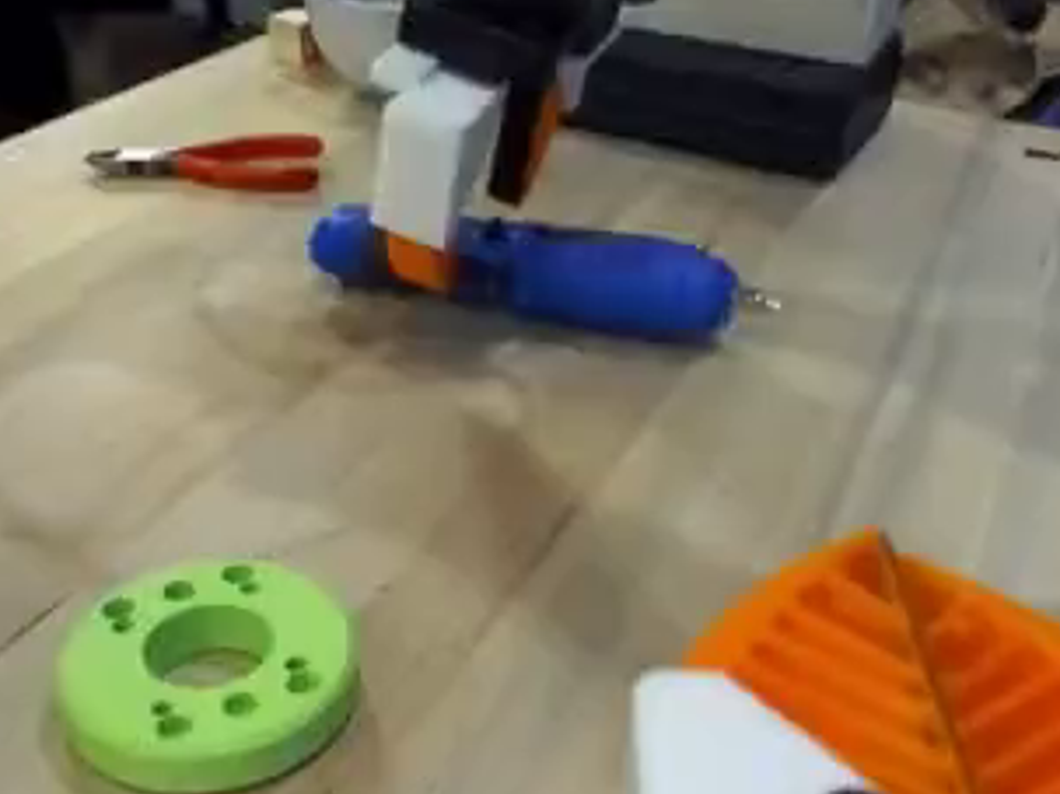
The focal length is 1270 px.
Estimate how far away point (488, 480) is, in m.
0.50
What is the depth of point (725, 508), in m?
0.50
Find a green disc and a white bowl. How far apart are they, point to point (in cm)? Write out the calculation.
Green disc: pixel (183, 739), depth ≈ 35.6 cm
White bowl: pixel (348, 26), depth ≈ 80.8 cm
Gap across the image ≈ 37.8 cm
Depth gap = 80.8 - 35.6 = 45.2 cm
Total distance = √(gap across the image² + depth gap²) = √(37.8² + 45.2²) = 58.9 cm
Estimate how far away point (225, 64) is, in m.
0.91
